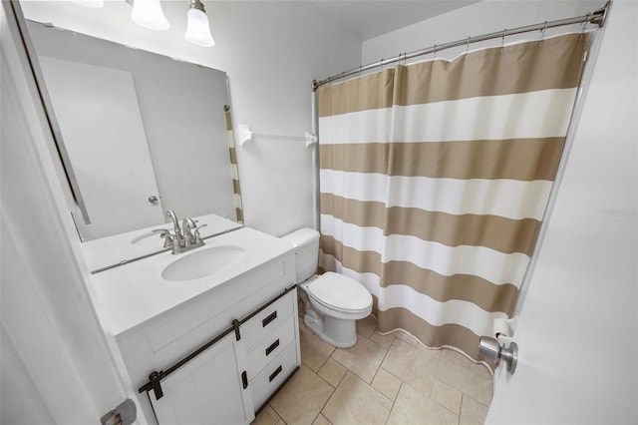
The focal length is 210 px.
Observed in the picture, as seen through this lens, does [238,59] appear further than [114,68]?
Yes

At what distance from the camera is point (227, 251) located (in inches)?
45.8

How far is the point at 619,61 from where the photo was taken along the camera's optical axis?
0.30 m

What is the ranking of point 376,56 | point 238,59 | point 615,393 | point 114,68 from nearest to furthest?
point 615,393, point 114,68, point 238,59, point 376,56

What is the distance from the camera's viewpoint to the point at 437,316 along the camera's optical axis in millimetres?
1432

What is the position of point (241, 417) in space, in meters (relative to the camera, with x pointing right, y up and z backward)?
(-0.37, -0.98, -1.03)

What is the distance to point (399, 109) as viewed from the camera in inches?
51.1

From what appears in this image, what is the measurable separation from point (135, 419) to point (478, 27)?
2.42 meters

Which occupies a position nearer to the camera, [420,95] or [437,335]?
[420,95]

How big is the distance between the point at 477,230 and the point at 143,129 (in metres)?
1.81

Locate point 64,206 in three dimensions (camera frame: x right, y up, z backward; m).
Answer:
(-0.41, 0.01, -0.35)

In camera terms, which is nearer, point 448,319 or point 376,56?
point 448,319

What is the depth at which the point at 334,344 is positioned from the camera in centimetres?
153

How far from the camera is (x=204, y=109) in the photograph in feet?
3.91

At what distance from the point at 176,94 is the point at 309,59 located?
1.01m

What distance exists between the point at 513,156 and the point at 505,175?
95mm

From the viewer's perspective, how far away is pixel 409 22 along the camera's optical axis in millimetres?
1685

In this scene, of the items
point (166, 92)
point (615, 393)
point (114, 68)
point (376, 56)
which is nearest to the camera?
point (615, 393)

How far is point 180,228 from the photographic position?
1.14 metres

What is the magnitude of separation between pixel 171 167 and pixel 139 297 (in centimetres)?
66

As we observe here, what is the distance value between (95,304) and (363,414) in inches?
53.9

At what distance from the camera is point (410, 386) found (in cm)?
128

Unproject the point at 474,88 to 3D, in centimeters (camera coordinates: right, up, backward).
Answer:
(78, 62, -108)
